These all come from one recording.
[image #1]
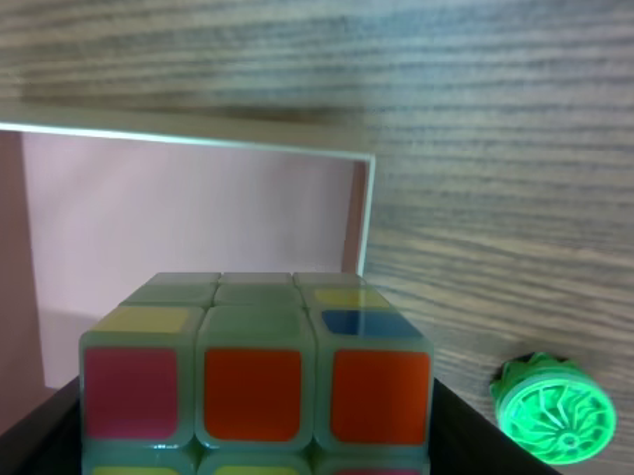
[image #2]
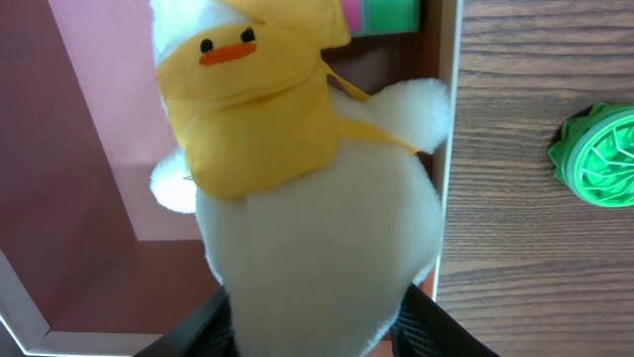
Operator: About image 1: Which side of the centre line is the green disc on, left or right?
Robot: right
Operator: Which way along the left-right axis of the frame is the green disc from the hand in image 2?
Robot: right
